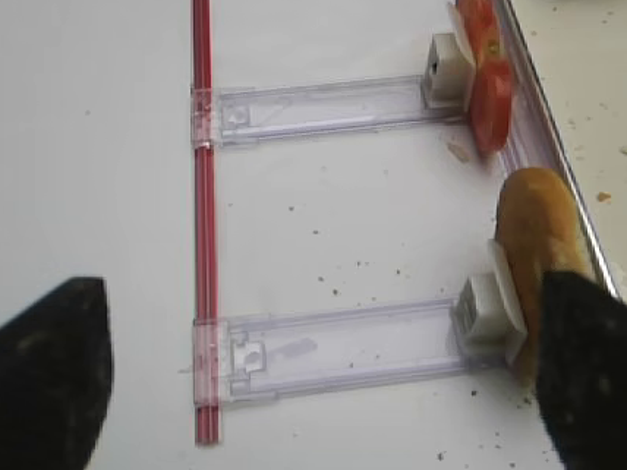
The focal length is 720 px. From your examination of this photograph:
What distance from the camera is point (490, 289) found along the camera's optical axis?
0.988 feet

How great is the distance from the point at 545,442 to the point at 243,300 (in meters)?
0.148

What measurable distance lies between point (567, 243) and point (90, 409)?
19.1 cm

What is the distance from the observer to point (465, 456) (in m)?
0.316

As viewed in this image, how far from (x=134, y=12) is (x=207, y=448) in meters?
0.269

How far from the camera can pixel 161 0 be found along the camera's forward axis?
0.446 meters

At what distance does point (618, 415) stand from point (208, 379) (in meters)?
0.255

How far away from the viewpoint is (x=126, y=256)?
0.364 metres

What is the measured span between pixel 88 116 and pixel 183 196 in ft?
0.264

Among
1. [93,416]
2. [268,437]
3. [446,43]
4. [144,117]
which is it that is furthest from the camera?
[144,117]

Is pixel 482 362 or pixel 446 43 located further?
pixel 446 43

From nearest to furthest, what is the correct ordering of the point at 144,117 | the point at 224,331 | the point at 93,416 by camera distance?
the point at 93,416 → the point at 224,331 → the point at 144,117

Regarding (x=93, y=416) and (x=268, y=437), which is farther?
(x=268, y=437)

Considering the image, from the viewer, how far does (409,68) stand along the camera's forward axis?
415 millimetres

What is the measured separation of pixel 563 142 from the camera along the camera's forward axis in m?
0.387

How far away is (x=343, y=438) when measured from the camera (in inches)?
12.65

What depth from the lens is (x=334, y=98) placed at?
40.6cm

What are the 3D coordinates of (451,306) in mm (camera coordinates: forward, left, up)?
(347, -66, -34)

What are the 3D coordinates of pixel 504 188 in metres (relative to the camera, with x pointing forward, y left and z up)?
(0.306, -0.082, 0.020)

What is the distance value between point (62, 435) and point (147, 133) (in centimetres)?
30.7

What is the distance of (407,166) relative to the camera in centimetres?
38.4

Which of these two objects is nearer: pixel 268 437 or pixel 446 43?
pixel 268 437

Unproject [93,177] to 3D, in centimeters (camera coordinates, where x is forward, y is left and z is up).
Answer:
(38.6, 11.8, 3.1)
